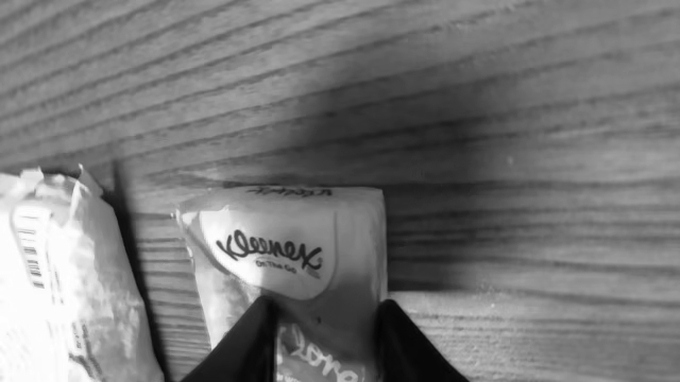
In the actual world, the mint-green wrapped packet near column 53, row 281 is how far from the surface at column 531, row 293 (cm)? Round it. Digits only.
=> 14
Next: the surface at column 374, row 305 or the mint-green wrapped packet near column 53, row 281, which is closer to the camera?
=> surface at column 374, row 305
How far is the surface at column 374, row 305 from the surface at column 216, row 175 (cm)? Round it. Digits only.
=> 7
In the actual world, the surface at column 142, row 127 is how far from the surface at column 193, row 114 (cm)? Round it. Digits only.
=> 2
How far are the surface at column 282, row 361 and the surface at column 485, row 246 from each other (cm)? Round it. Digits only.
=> 6
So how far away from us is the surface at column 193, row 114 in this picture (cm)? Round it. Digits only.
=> 11
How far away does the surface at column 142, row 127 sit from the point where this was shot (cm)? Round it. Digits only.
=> 11
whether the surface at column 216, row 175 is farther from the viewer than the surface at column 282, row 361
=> Yes.
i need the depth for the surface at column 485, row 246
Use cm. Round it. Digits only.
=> 10
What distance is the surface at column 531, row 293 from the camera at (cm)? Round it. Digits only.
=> 10
